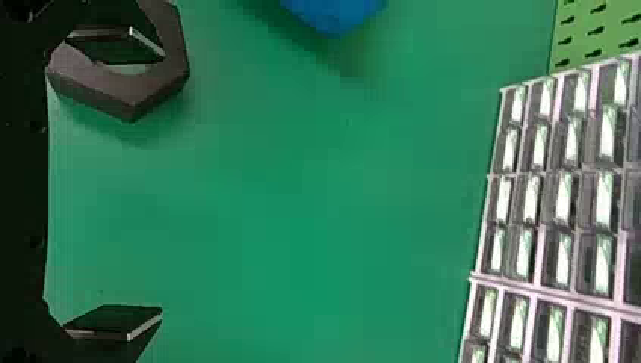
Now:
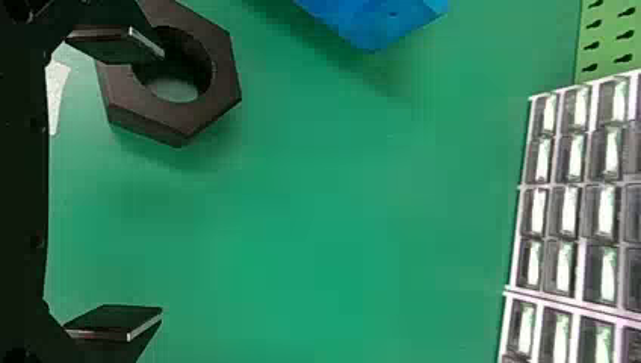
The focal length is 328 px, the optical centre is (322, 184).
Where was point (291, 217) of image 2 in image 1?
[248, 195]
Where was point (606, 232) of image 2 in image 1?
[564, 219]
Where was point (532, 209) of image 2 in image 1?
[498, 197]
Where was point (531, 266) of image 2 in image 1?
[495, 253]
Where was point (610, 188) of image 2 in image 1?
[568, 176]
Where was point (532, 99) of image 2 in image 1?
[503, 91]
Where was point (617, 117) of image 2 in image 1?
[578, 107]
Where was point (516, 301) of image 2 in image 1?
[480, 287]
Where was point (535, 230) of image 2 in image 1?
[500, 218]
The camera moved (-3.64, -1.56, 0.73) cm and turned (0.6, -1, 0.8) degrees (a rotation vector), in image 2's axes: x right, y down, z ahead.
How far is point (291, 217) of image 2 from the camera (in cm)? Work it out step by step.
Same point in image 1: (248, 195)
Lens distortion: small
With the camera's turn undone = (248, 195) rotated by (-0.6, 1, -0.8) degrees = (254, 199)
Shift in x = 254 - 291 = -37 px
Pixels from centre = 254 - 322 = -68 px
Depth = (focal length * move right - pixels from centre * move ahead) / shift = (328 * (-3.64) - (-68) * 0.73) / (-37) = (-1193.92 - (-49.64)) / (-37) = -1144.28 / (-37) = 30.9 cm
